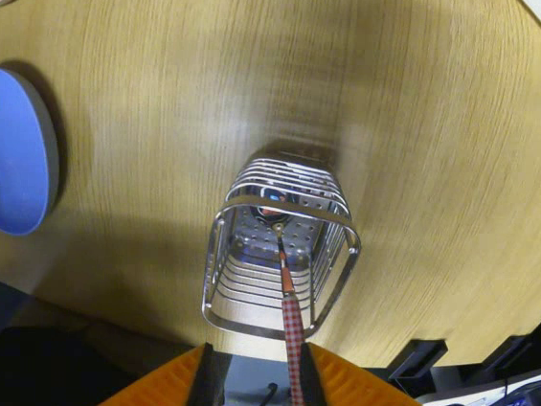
Input: how far apart the spot at pixel column 416, row 7 and the spot at pixel column 249, row 17
Use metres. No need to be exact.
Output: 0.12
Input: how far apart the spot at pixel column 43, row 31 and the spot at pixel column 467, row 187
Use metres. No need to be exact.
Output: 0.40
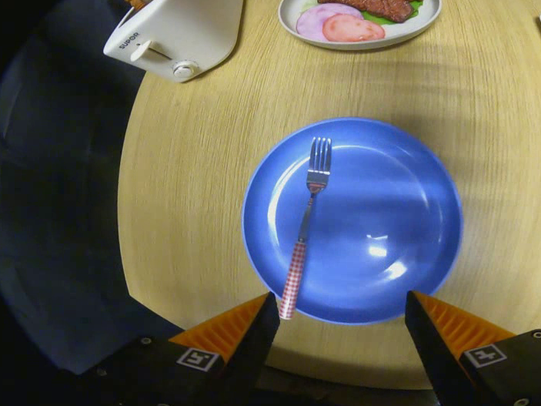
Input: how far apart the blue plate at column 381, row 219 and the round wooden table at column 504, row 141
Use metres. No need to be exact.
Output: 0.15
Input: how far apart the spot at pixel column 387, row 160 and the fork at column 307, row 219
Use metres. No need to be exact.
Output: 0.10
